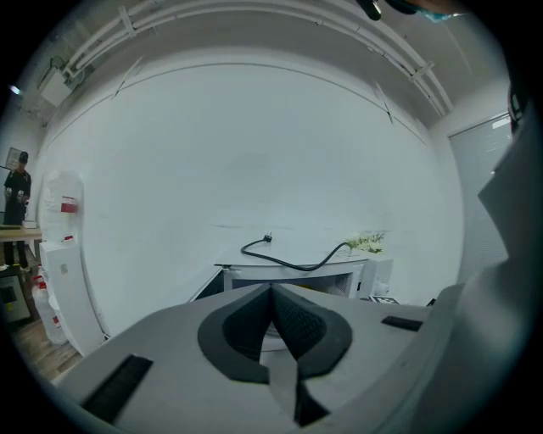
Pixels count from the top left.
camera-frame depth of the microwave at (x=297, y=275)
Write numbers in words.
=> ten inches
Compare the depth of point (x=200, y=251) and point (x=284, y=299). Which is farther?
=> point (x=200, y=251)
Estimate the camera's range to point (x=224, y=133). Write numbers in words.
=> twenty-two inches
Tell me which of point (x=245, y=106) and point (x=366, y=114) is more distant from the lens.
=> point (x=366, y=114)
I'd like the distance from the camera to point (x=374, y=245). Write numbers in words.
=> twenty-two inches
